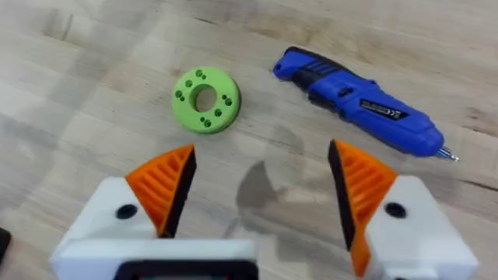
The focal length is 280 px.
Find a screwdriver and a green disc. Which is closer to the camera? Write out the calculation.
Screwdriver: at (348, 93), depth: about 32.1 cm
Green disc: at (208, 121), depth: about 36.9 cm
Compare the depths: 32.1 < 36.9
Closer: screwdriver
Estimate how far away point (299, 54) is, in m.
0.343
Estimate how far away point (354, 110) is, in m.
0.320
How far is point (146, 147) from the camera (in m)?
0.395
